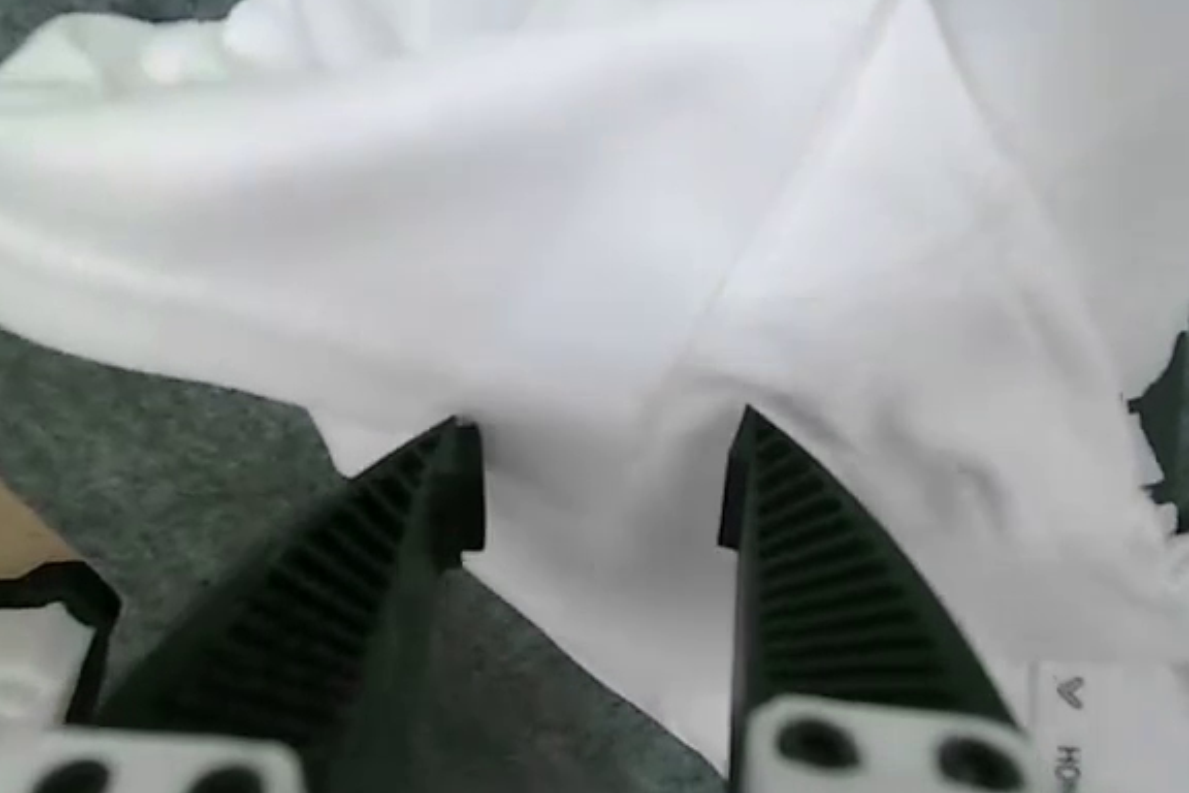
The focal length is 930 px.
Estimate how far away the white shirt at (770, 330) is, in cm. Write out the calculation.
Physical size ≈ 18.4 cm
Opposite edges: (11, 330), (1181, 330)
Size in pixels = 1181 - 11 = 1170 px
Depth = focal length × physical size / size in pixels = 930 × 18.4 / 1170 = 14.6 cm
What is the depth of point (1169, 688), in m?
0.183
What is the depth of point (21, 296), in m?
0.148
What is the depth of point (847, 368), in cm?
14.5
